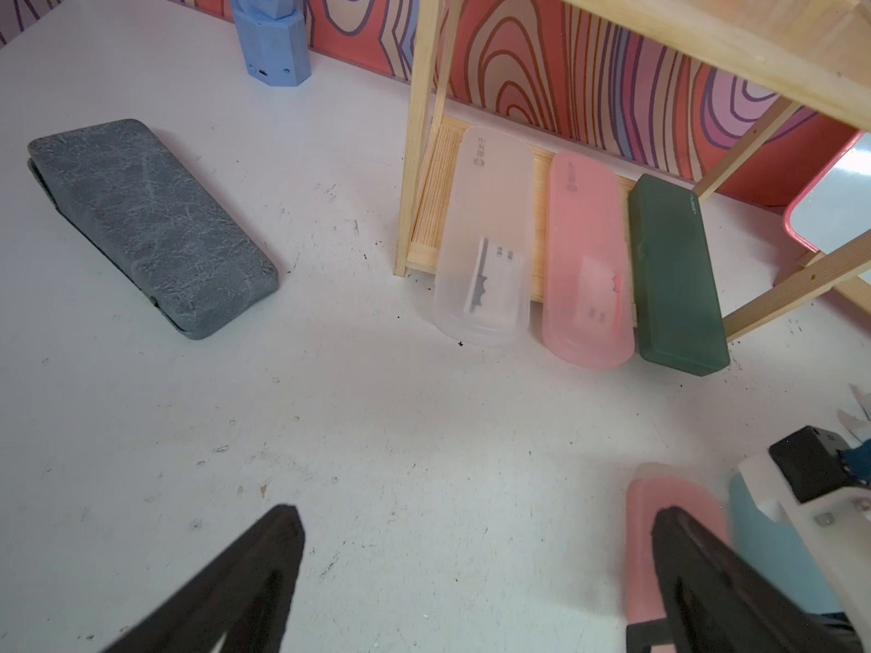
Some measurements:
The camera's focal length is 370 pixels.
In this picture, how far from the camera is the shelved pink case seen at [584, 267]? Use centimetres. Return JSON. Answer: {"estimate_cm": 31.7}
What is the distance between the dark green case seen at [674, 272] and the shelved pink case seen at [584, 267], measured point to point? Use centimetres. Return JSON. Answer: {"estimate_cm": 8.7}
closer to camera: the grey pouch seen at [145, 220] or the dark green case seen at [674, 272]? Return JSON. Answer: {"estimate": "grey pouch"}
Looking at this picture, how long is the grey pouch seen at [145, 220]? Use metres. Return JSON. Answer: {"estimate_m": 0.164}
